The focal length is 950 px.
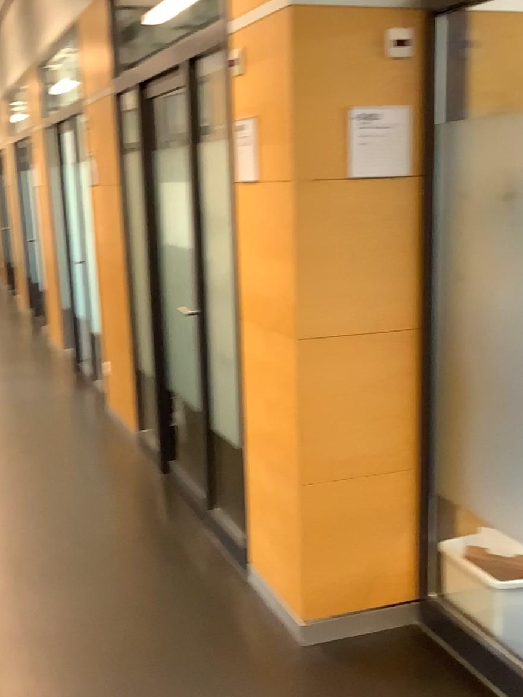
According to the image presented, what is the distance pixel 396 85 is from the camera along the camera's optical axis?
299 centimetres

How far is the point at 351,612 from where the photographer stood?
3332 millimetres

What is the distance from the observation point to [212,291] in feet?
12.1

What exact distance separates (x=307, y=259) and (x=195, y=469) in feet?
4.57

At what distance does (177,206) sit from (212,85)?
66 centimetres

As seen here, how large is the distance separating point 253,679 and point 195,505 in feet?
4.14

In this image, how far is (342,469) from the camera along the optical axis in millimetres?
3246

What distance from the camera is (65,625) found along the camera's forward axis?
3.44 metres

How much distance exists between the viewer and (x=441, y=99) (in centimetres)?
312

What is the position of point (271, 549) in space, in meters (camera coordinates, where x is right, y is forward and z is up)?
(0.03, 3.29, -0.70)

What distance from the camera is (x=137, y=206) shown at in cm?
502

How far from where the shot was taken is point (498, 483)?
2953 millimetres

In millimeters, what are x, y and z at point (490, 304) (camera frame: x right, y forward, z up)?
(674, 2816, 129)

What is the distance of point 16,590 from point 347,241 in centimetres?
194

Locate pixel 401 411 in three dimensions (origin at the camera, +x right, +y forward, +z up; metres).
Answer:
(0.47, 3.17, -0.21)

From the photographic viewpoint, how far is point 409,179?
3046 millimetres
